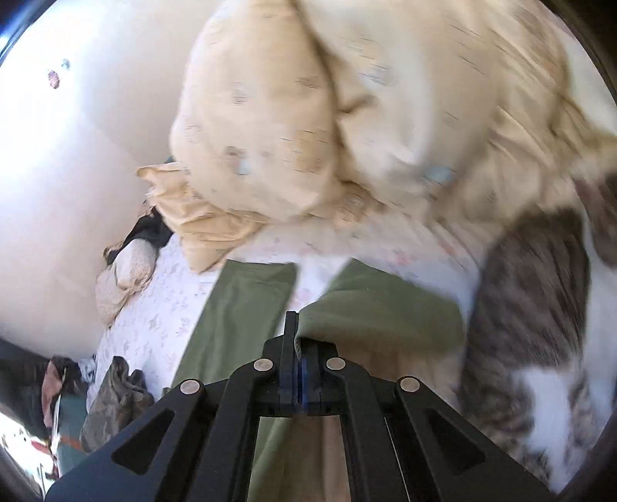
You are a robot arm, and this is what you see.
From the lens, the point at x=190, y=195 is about forty-five centimetres away.
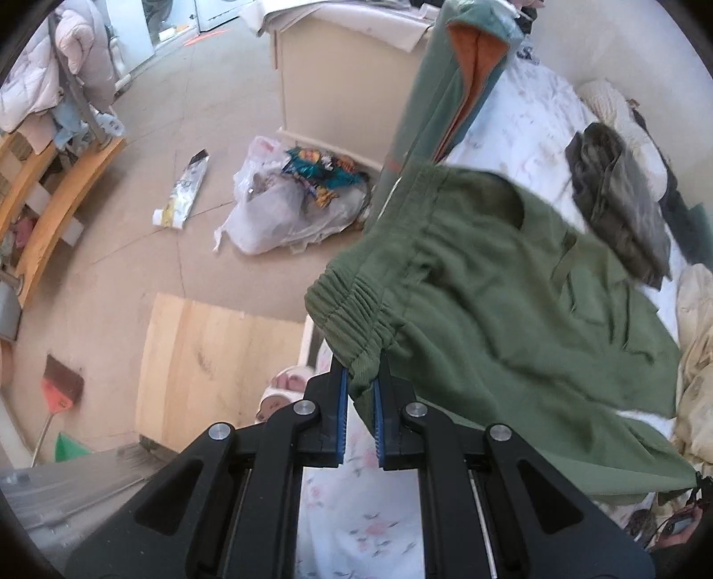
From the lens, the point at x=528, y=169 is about thirty-five centimetres away.
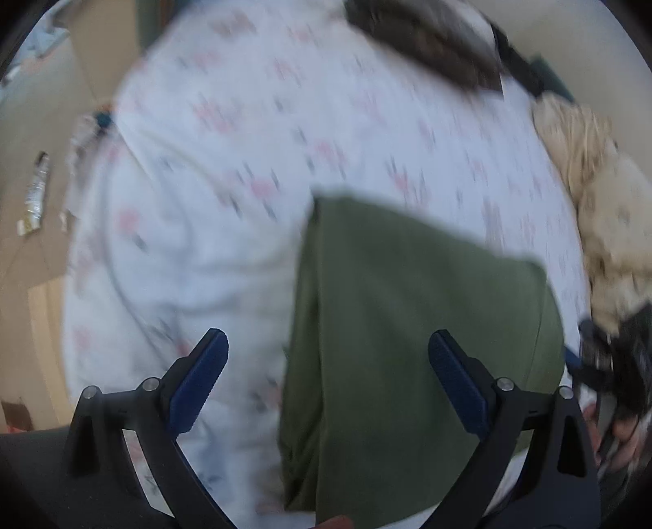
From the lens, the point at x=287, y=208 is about eighteen centimetres away.
